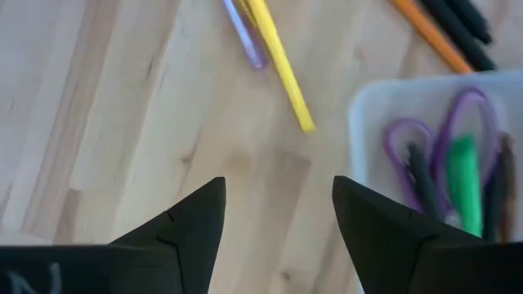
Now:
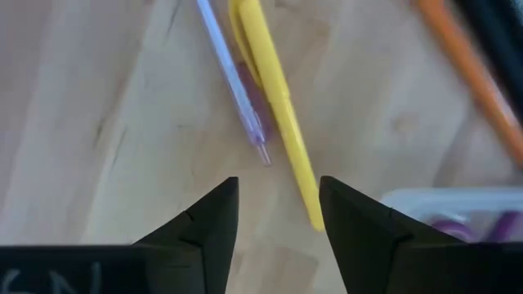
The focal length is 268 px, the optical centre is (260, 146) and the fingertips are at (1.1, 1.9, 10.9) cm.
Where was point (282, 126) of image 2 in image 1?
[273, 52]
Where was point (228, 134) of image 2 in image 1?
[236, 65]
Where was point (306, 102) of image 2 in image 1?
[289, 38]
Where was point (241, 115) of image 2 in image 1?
[245, 47]
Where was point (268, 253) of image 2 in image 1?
[270, 156]
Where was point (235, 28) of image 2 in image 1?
out of view
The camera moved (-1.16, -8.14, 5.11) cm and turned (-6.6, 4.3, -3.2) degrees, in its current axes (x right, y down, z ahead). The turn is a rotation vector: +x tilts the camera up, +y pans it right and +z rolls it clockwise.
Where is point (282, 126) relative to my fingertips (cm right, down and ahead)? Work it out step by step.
Same point in image 1: (273, 52)
Lens distortion: small
Without the rotation = (273, 52) rotated by (6.6, -4.3, 3.2) degrees = (259, 16)
Parallax in y = 16 - 126 = -110 px
Pixels from centre = 16 - 146 = -130 px
Depth = (focal length · move down - pixels from centre · move ahead) / parallax = (268 · (-8.14) - (-130) · 5.11) / (-110) = (-2181.52 - (-664.3)) / (-110) = -1517.22 / (-110) = 13.8 cm
Right of the camera = (x - centre x) · depth / focal length = (282 - 260) · 13.8 / 268 = 1.1 cm
Down from the camera = (y - centre y) · depth / focal length = (126 - 146) · 13.8 / 268 = -1.0 cm
Offset = (right, down, depth) - fingertips = (1.1, -1.0, 13.8) - (1.1, 1.9, 10.9) = (0.0, -2.9, 2.9) cm
Would the fingertips close on that exact spot? no
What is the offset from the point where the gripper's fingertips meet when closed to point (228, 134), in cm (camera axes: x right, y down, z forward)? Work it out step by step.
Same point in image 1: (236, 65)
Lens distortion: small
Without the rotation = (236, 65) rotated by (6.6, -4.3, 3.2) degrees = (220, 27)
Parallax in y = 27 - 134 = -107 px
Pixels from centre = 27 - 146 = -119 px
Depth = (focal length · move down - pixels from centre · move ahead) / parallax = (268 · (-8.14) - (-119) · 5.11) / (-107) = (-2181.52 - (-608.09)) / (-107) = -1573.43 / (-107) = 14.7 cm
Right of the camera = (x - centre x) · depth / focal length = (228 - 260) · 14.7 / 268 = -1.8 cm
Down from the camera = (y - centre y) · depth / focal length = (134 - 146) · 14.7 / 268 = -0.7 cm
Offset = (right, down, depth) - fingertips = (-1.8, -0.7, 14.7) - (1.1, 1.9, 10.9) = (-2.9, -2.6, 3.8) cm
Would the fingertips close on that exact spot? no
